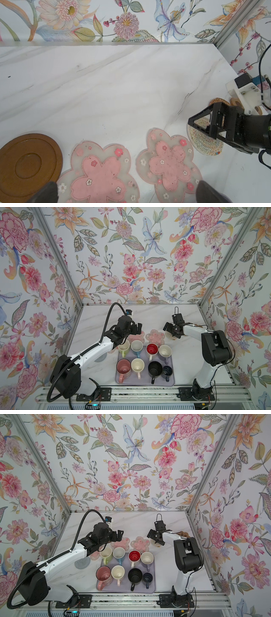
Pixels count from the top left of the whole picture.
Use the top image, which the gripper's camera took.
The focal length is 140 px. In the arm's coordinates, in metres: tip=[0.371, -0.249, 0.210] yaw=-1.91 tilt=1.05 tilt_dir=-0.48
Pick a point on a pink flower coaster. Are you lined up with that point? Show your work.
Pink flower coaster: at (99, 183)
Going straight down, the gripper lands at: (99, 201)
Error right in the image ≈ -0.001 m
Error up in the image ≈ 0.027 m
Image right, in the arm's axes = (cos(yaw), sin(yaw)) = (cos(-1.91), sin(-1.91)) = (-0.333, -0.943)
Image up, in the arm's axes = (-sin(yaw), cos(yaw)) = (0.943, -0.333)
Move = error right × image right + error up × image up = -0.001 × (-0.333, -0.943) + 0.027 × (0.943, -0.333) = (0.026, -0.008) m
Target = tip + move = (0.371, -0.249) + (0.026, -0.008) = (0.397, -0.257) m
Length of the move = √(0.026² + (-0.008)²) = 0.027 m
Lined up (within 0.02 m)? 0.027 ≥ 0.02, so no
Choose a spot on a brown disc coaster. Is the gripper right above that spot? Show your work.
Brown disc coaster: at (25, 169)
Going straight down, the gripper lands at: (99, 201)
Error right in the image ≈ -0.130 m
Error up in the image ≈ 0.044 m
Image right, in the arm's axes = (cos(yaw), sin(yaw)) = (cos(-1.91), sin(-1.91)) = (-0.333, -0.943)
Image up, in the arm's axes = (-sin(yaw), cos(yaw)) = (0.943, -0.333)
Move = error right × image right + error up × image up = -0.130 × (-0.333, -0.943) + 0.044 × (0.943, -0.333) = (0.085, 0.108) m
Target = tip + move = (0.371, -0.249) + (0.085, 0.108) = (0.456, -0.141) m
Length of the move = √(0.085² + 0.108²) = 0.137 m
Lined up (within 0.02 m)? 0.137 ≥ 0.02, so no
